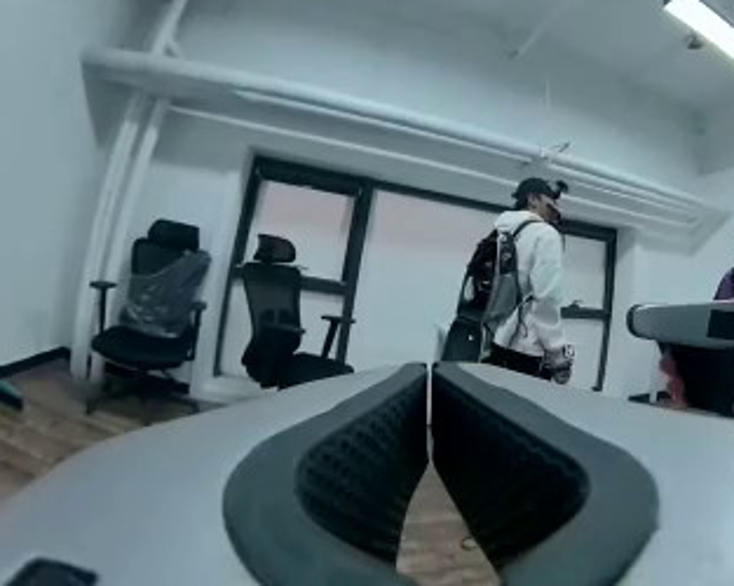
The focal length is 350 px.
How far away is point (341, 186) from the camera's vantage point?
2852 millimetres

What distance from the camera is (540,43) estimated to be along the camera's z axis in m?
2.485

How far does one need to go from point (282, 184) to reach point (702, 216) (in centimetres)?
429.4

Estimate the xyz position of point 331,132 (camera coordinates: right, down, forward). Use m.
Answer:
(-0.301, -1.216, 2.541)

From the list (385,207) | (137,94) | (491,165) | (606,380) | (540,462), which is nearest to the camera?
(540,462)

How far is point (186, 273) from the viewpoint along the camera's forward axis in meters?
2.399

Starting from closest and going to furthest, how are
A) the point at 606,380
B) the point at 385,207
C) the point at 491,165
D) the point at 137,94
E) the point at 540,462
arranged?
the point at 540,462
the point at 137,94
the point at 491,165
the point at 385,207
the point at 606,380

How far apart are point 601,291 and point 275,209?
129.77 inches

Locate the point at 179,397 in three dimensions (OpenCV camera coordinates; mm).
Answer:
(-1320, 779, 2509)

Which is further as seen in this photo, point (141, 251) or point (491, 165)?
point (491, 165)

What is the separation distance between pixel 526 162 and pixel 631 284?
1870 mm

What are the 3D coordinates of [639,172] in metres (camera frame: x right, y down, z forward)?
(2.726, -1.077, 2.761)

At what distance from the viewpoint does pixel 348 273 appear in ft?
9.640

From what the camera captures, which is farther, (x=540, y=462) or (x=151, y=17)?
(x=151, y=17)

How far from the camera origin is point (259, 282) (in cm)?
228.4

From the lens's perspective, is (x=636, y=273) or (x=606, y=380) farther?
(x=606, y=380)

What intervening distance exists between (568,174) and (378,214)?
1617 millimetres

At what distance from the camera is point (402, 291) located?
9.976ft

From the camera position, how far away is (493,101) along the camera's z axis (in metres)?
2.502

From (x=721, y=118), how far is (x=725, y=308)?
483.5 cm

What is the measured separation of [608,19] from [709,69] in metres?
1.367

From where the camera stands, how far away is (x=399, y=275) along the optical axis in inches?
119.33

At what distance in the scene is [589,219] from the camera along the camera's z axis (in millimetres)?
2992
